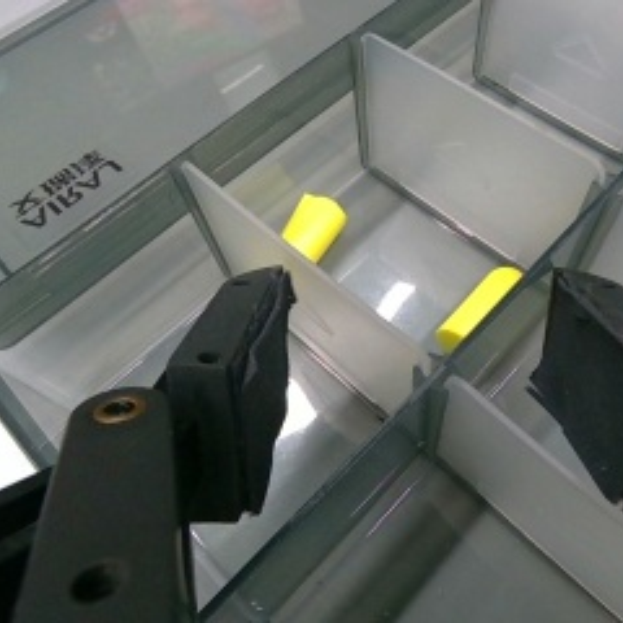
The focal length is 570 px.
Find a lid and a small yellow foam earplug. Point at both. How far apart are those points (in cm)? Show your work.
Lid: at (37, 99), depth ~ 17.8 cm
Small yellow foam earplug: at (320, 216), depth ~ 13.6 cm
Gap in the image plane ~ 10.4 cm
Depth gap = 17.8 - 13.6 = 4.2 cm
Distance = sqrt(gap in the image plane**2 + depth gap**2) = sqrt(10.4**2 + 4.2**2) = 11.2 cm
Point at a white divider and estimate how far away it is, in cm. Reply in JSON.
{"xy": [372, 356], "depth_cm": 10.1}
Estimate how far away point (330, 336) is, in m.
0.111
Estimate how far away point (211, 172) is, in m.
0.117
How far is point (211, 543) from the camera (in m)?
0.112
